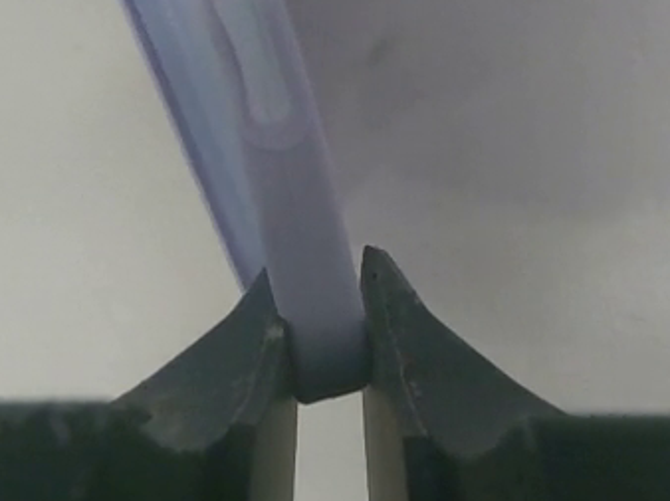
Q1. Guess how far the spot at pixel <149, 385> is from the lens. (in metres)
A1. 0.086

Q2. Guess how far the spot at pixel <123, 379> is from the lens. (in metres)
A2. 0.232

Q3. Guess how far the spot at pixel <657, 64> is from the lens. (in metres)
A3. 0.137

Q4. Guess how far the spot at pixel <34, 282> is from the lens. (in metres)
A4. 0.227

Q5. Guess how far the spot at pixel <423, 107> is from the lens. (in metres)
A5. 0.158

Q6. Guess how far the spot at pixel <454, 379> is from the lens. (in metres)
A6. 0.086

Q7. Work out how far the spot at pixel <536, 169> is from the camera's viewpoint. (in metres)
A7. 0.155

Q8. So how far is the spot at pixel <536, 169> from the spot at pixel <34, 282>? (in metres)
A8. 0.149

